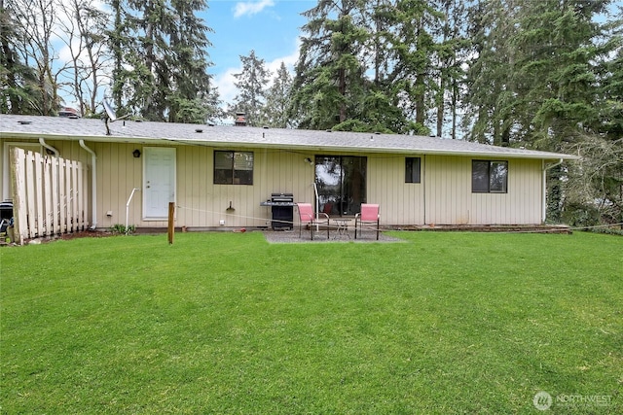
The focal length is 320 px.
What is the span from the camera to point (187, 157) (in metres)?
7.69

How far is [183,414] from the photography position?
5.16ft

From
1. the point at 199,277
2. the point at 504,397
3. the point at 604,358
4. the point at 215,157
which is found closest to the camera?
the point at 504,397

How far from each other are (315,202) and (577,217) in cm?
970

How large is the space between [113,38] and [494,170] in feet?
59.5

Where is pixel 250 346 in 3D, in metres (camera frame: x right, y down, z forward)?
(-0.43, 0.98, 2.22)

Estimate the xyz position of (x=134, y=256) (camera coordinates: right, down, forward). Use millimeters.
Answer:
(-2633, 725, 4715)

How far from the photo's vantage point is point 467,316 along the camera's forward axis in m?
2.76

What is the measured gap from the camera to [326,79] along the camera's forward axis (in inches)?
613

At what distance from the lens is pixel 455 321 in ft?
8.73

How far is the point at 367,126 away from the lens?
16.0m

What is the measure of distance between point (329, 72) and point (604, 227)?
1245 centimetres

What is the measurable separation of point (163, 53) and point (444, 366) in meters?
19.7

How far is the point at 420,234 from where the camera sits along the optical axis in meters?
7.54

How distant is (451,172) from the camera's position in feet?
29.1

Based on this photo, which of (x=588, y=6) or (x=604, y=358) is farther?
(x=588, y=6)

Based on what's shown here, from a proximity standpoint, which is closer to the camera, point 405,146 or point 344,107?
point 405,146

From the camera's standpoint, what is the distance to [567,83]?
11.6 meters

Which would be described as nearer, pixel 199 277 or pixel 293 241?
pixel 199 277

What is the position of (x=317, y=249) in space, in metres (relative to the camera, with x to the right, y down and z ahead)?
(0.11, 0.72, 5.42)

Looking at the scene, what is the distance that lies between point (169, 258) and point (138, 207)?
3.61 meters

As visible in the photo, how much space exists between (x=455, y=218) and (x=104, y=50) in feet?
61.0

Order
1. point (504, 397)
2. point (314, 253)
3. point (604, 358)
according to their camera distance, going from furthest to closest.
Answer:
point (314, 253) → point (604, 358) → point (504, 397)
